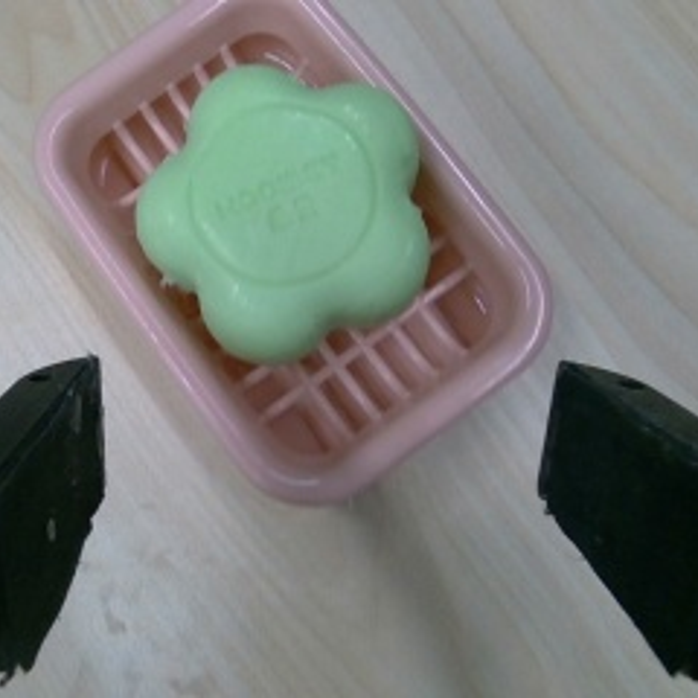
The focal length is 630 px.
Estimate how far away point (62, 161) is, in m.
0.155
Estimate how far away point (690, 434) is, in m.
0.072
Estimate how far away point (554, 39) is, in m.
0.184
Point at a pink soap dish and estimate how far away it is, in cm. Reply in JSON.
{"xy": [318, 420], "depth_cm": 15.5}
